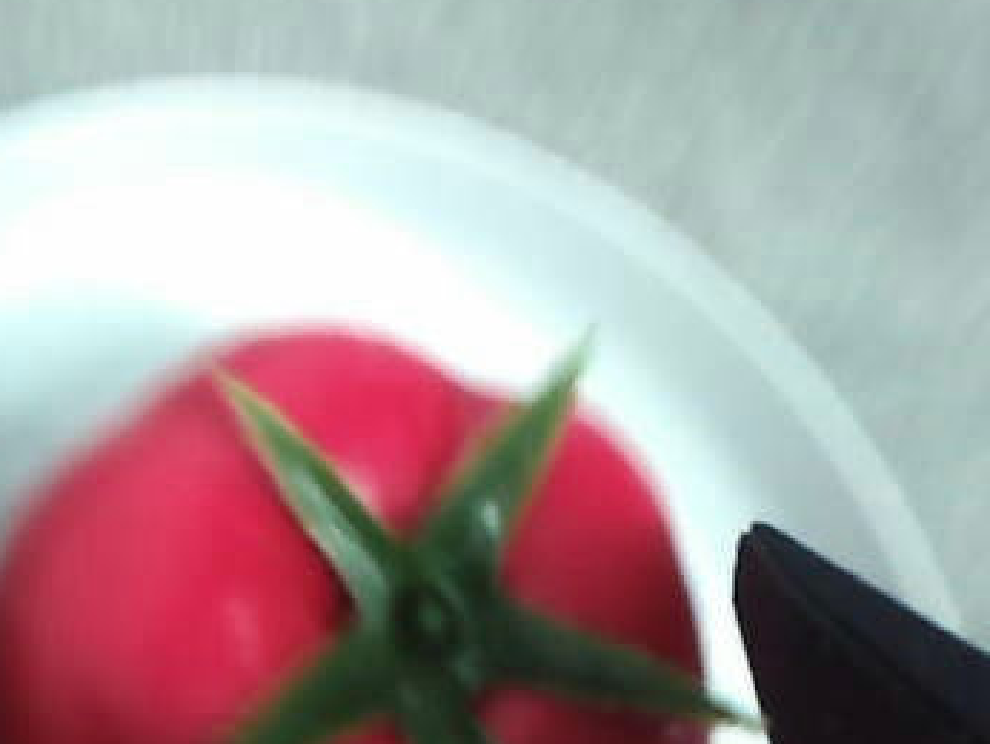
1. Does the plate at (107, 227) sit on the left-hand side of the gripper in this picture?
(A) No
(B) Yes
B
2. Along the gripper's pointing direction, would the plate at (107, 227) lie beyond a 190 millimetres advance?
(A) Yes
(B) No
B
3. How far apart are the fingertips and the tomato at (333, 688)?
1.4 centimetres
